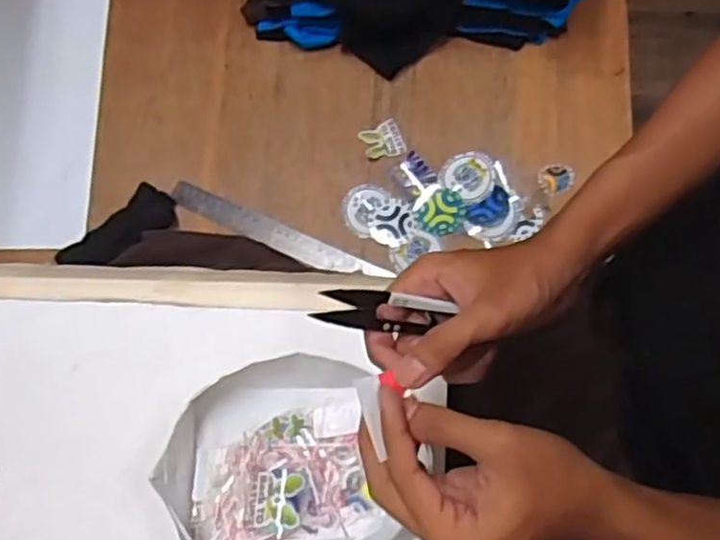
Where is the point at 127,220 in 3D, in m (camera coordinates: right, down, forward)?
(-0.240, -0.052, 0.801)

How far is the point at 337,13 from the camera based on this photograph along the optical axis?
785 mm

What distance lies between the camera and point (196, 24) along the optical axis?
864 mm

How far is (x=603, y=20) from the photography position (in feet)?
2.60

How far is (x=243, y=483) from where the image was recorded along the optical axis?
0.56 metres

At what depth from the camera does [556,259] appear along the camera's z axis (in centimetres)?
39.5

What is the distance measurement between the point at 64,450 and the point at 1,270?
0.16m

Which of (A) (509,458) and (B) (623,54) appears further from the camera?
(B) (623,54)

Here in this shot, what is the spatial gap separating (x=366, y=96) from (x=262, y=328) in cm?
33.1

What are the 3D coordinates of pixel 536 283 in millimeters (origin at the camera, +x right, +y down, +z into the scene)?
(103, 8, 386)

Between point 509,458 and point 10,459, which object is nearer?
point 509,458

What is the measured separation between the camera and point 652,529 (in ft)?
1.09

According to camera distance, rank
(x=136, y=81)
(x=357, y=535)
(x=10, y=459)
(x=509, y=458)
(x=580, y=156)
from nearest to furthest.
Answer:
(x=509, y=458)
(x=357, y=535)
(x=10, y=459)
(x=580, y=156)
(x=136, y=81)

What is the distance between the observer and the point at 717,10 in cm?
159.7

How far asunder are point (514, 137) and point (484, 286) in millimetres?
433

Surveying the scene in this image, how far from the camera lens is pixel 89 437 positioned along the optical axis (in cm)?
60.0

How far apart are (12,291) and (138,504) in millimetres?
207

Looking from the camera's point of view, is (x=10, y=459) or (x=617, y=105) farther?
(x=617, y=105)

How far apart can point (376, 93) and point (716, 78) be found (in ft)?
1.47

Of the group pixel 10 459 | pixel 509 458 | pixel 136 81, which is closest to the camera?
pixel 509 458

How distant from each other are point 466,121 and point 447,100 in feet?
0.11

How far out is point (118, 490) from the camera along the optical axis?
0.59m

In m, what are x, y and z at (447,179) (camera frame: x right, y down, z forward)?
(0.103, -0.103, 0.774)
